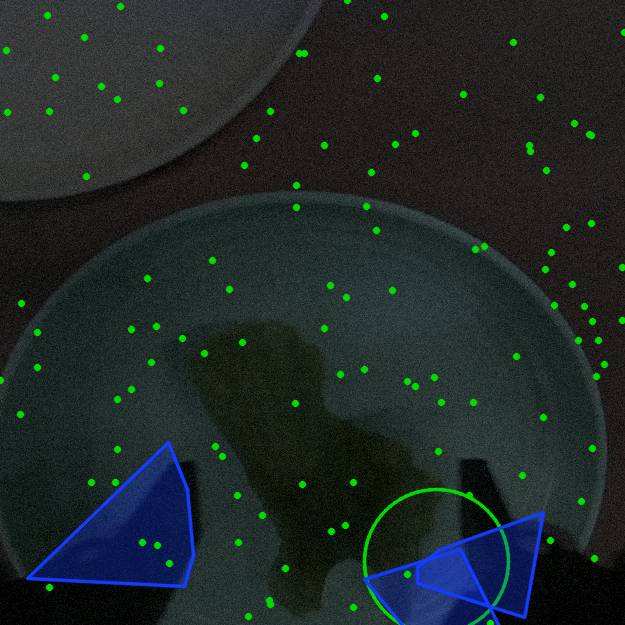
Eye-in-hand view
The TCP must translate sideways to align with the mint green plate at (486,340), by 5 cm right.
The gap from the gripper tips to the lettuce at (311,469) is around 3 cm.
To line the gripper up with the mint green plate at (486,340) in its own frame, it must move 3 cm up.
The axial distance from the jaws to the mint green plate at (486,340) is 4 cm.
